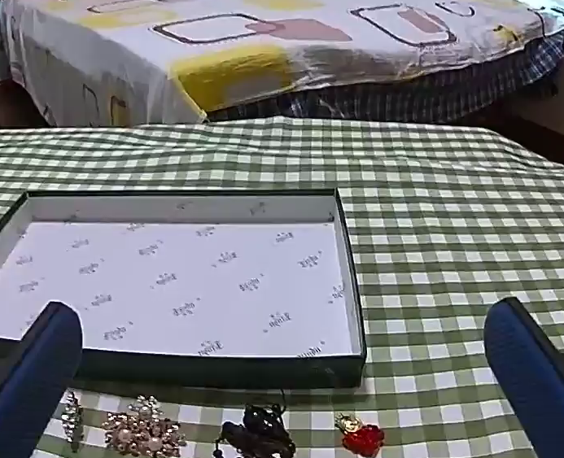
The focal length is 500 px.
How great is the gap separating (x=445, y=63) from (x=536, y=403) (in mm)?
1142

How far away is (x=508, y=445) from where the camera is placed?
10.99 inches

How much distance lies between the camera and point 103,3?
1.350 metres

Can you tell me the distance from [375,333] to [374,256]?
0.095 m

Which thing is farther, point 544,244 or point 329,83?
point 329,83

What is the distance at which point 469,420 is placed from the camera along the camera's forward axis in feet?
0.987

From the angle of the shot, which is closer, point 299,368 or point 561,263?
point 299,368

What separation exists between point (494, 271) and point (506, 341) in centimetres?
35.7

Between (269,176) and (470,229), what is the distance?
232 mm

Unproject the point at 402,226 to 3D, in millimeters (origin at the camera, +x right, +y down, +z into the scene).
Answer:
(120, -1, 490)

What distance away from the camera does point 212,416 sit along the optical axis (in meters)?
0.314

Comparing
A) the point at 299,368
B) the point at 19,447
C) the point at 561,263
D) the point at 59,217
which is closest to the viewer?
the point at 19,447

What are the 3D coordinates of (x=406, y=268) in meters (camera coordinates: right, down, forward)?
(0.111, 0.037, 0.436)

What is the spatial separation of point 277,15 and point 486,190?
0.746 m

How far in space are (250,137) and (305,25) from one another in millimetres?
429

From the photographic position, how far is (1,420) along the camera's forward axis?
0.236 ft

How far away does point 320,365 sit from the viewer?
1.029 feet

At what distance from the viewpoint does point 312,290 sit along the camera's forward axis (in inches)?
16.24

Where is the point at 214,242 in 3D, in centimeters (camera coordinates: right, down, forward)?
(-6.3, 1.3, 46.8)

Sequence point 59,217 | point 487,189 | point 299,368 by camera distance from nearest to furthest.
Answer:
point 299,368 < point 59,217 < point 487,189

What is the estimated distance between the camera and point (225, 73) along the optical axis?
0.768m

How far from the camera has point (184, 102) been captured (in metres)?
0.735
